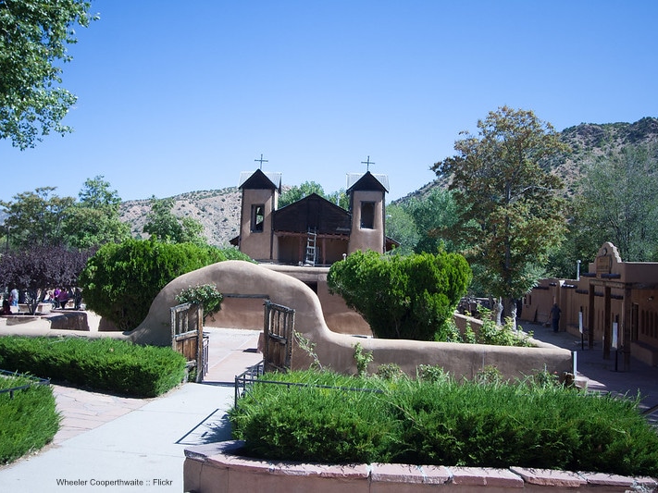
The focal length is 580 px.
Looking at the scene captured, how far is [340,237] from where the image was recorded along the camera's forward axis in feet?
124

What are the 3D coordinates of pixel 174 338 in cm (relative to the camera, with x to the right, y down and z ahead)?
(-333, 197, 1241)

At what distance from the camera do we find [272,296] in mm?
12928

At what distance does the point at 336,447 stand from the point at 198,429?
3.63 metres

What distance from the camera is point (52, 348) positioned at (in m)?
11.9

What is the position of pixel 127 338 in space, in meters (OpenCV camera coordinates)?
(-4.66, 2.12, 13.31)

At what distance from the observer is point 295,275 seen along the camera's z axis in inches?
928

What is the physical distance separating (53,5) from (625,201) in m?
36.6

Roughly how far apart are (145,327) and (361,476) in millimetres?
8801

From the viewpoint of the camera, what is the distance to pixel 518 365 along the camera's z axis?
11.6 meters

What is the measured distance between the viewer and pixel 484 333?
543 inches

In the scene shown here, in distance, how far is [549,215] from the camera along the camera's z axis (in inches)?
1132

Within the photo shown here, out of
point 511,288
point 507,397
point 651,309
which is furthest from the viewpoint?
point 511,288

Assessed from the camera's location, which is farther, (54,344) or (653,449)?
(54,344)

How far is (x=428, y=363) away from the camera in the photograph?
11.8 m

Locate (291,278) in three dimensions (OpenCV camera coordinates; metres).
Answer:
(-0.84, 0.74, 13.15)

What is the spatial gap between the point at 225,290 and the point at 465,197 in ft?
64.6

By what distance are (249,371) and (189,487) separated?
7.05 m

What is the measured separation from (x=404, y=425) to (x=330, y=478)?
1.15 meters

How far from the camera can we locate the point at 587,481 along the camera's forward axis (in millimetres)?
5860

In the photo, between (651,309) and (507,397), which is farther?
(651,309)

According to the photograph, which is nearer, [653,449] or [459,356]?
[653,449]

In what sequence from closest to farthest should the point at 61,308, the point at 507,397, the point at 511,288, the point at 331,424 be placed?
the point at 331,424 < the point at 507,397 < the point at 511,288 < the point at 61,308
